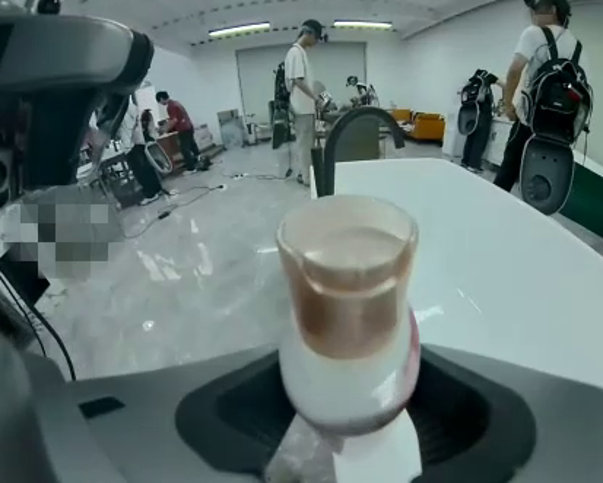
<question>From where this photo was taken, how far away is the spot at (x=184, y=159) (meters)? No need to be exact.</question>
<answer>3.9 m</answer>
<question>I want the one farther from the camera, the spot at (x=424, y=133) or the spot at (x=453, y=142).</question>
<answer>the spot at (x=424, y=133)</answer>
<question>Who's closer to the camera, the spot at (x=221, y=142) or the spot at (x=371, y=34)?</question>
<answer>the spot at (x=371, y=34)</answer>
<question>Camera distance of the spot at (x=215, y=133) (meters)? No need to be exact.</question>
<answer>5.8 m</answer>
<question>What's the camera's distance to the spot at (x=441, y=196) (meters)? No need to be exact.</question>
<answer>1.0 m</answer>
